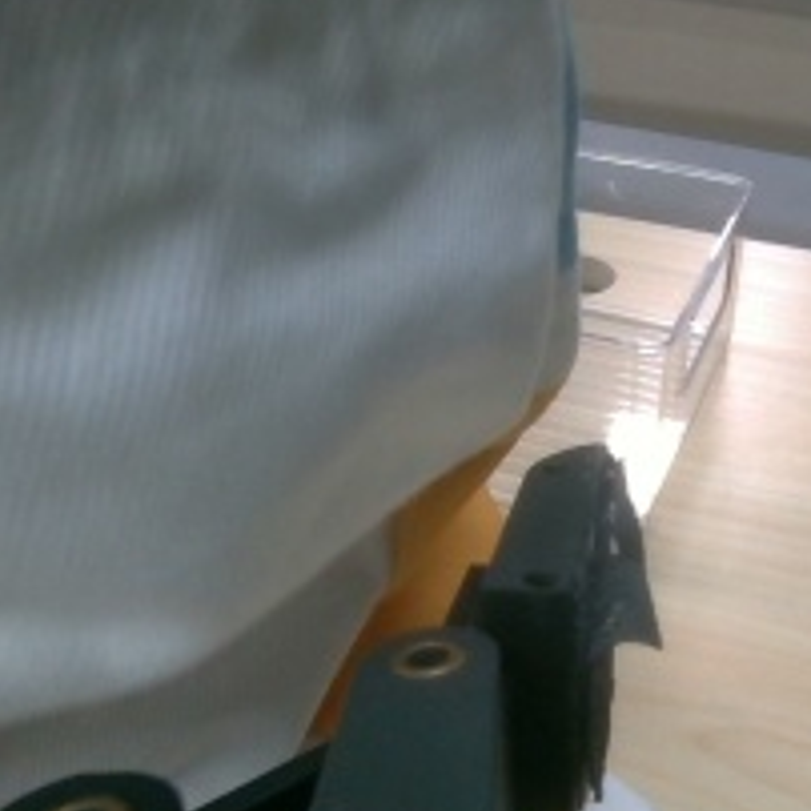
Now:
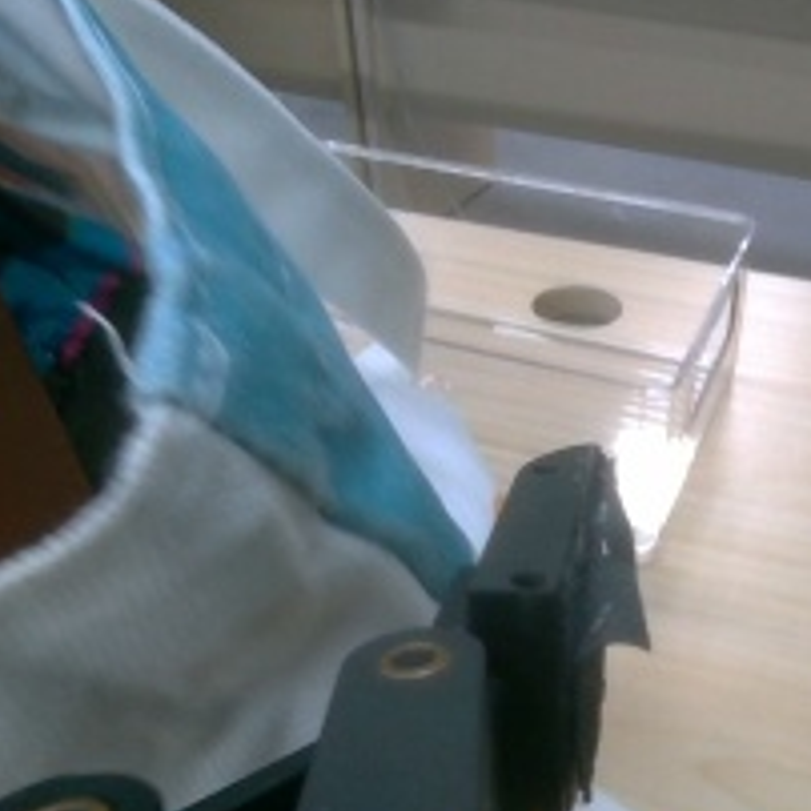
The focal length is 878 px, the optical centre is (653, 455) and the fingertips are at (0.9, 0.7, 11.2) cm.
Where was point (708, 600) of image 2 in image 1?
[703, 568]
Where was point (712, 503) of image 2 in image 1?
[707, 471]
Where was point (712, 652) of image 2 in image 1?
[707, 621]
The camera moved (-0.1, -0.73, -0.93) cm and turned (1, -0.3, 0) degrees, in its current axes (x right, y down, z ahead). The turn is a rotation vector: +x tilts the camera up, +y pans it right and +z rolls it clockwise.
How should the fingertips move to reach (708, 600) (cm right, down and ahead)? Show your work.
Same point in image 1: (703, 568)
Lens distortion: small
Without the rotation = (703, 568) rotated by (-1, 0.3, 0) degrees = (708, 584)
Shift in y = 584 - 600 = -16 px
Pixels from centre = 584 - 455 = 129 px
Depth = (focal length · move down - pixels from centre · move ahead) / shift = (878 · (-0.73) - 129 · (-0.93)) / (-16) = (-640.94 - (-119.97)) / (-16) = -520.97 / (-16) = 32.6 cm
Right of the camera = (x - centre x) · depth / focal length = (708 - 653) · 32.6 / 878 = 2.0 cm
Down from the camera = (y - centre y) · depth / focal length = (600 - 455) · 32.6 / 878 = 5.4 cm
Offset = (right, down, depth) - fingertips = (2.0, 5.4, 32.6) - (0.9, 0.7, 11.2) = (1.1, 4.7, 21.4) cm
Would closing now pinch that exact spot? no
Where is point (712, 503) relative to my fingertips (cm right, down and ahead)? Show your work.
Same point in image 1: (707, 471)
Lens distortion: small
Without the rotation = (707, 471) rotated by (-1, 0.3, 0) degrees = (712, 486)
Shift in y = 486 - 503 = -17 px
Pixels from centre = 486 - 455 = 31 px
Depth = (focal length · move down - pixels from centre · move ahead) / shift = (878 · (-0.73) - 31 · (-0.93)) / (-17) = (-640.94 - (-28.83)) / (-17) = -612.11 / (-17) = 36.0 cm
Right of the camera = (x - centre x) · depth / focal length = (712 - 653) · 36.0 / 878 = 2.4 cm
Down from the camera = (y - centre y) · depth / focal length = (503 - 455) · 36.0 / 878 = 2.0 cm
Offset = (right, down, depth) - fingertips = (2.4, 2.0, 36.0) - (0.9, 0.7, 11.2) = (1.5, 1.3, 24.8) cm
Would closing now pinch that exact spot? no
